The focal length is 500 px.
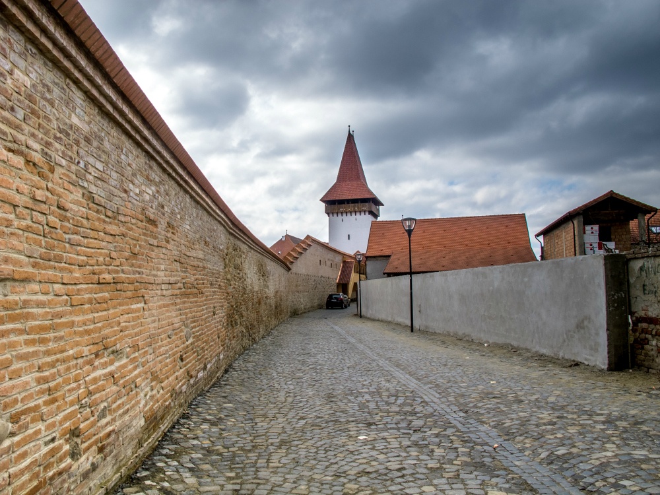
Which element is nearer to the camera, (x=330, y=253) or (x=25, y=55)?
(x=25, y=55)

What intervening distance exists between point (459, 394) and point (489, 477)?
2.87 metres

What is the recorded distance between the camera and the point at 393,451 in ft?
13.9

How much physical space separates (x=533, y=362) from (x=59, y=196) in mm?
7903

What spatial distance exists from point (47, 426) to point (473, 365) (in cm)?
727

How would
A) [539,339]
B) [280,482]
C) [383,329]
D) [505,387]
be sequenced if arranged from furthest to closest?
[383,329]
[539,339]
[505,387]
[280,482]

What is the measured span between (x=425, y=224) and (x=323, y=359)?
33928mm

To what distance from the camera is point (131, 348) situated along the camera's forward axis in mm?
4195

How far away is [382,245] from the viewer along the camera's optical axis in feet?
134

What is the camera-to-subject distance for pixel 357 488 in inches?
137

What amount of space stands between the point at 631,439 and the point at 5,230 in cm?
470

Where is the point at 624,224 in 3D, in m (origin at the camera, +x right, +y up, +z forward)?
(15.22, 1.18, 25.97)

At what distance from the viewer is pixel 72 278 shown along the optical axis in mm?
3117

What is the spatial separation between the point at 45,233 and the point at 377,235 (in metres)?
39.6

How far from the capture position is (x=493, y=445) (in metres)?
4.28

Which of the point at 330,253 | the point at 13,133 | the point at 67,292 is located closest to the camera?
the point at 13,133

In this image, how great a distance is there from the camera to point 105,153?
3791 mm

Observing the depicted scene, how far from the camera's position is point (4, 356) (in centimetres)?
237

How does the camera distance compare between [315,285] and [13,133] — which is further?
[315,285]

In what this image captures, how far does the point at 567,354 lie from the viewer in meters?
8.18

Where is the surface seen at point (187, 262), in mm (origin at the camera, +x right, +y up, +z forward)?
(-1857, -193, 6520)

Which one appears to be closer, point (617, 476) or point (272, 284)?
point (617, 476)

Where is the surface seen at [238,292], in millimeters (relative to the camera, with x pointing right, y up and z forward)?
(-2100, -1038, 11523)
